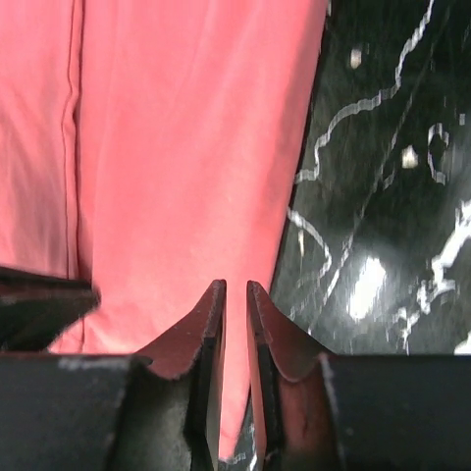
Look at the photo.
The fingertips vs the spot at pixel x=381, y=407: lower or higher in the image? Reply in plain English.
In the image, the fingertips appear higher than the spot at pixel x=381, y=407.
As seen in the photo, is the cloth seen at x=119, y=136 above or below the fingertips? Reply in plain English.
The cloth seen at x=119, y=136 appears above the fingertips in the photo.
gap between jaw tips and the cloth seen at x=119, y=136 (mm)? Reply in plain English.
124 mm away.
